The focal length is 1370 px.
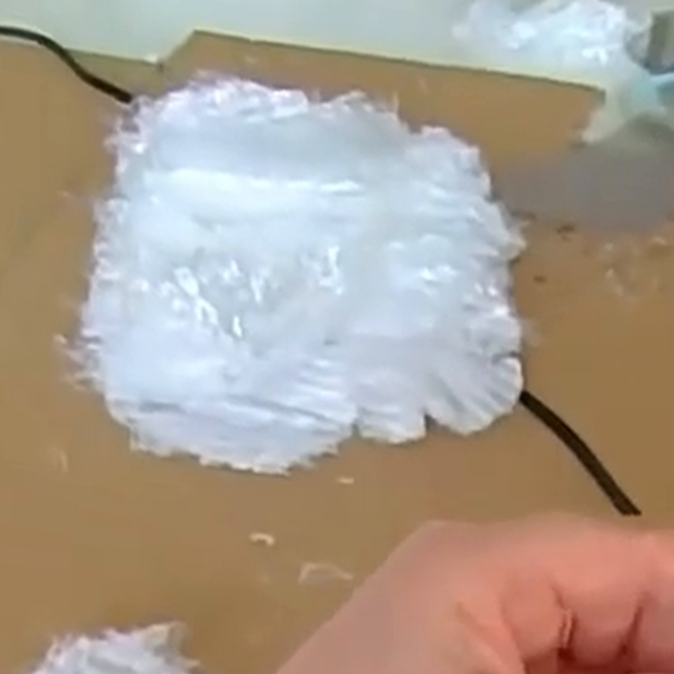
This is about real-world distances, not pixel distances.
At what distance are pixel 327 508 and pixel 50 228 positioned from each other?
0.689 feet

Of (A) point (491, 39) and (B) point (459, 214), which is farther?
(A) point (491, 39)

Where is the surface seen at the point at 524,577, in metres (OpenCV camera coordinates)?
(0.036, 0.046, 0.258)

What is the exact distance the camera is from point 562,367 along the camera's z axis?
21.81 inches

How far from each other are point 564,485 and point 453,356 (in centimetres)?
6.4

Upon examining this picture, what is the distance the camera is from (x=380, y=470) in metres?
0.493

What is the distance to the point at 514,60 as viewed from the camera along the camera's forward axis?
0.773m

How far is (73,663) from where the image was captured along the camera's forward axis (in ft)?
1.345

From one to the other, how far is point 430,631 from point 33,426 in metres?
0.294

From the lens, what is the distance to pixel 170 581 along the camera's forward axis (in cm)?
45.6

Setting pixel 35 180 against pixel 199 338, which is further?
pixel 35 180

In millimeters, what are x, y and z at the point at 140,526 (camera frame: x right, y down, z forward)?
(-68, 65, 475)

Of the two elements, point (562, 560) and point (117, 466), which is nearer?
point (562, 560)

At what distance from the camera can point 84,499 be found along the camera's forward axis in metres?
0.482

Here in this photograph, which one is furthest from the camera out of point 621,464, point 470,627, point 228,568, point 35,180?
point 35,180

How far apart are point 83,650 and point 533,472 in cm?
17.4

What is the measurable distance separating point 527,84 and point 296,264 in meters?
0.285

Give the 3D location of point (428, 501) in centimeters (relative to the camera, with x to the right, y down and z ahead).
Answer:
(3.3, 5.8, 48.4)

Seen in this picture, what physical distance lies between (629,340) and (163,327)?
0.194 m

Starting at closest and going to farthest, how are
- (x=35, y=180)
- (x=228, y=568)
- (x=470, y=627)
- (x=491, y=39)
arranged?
1. (x=470, y=627)
2. (x=228, y=568)
3. (x=35, y=180)
4. (x=491, y=39)

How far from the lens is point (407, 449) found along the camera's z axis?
19.71 inches

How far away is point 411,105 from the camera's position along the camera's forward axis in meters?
0.731

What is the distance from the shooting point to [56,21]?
0.987 m
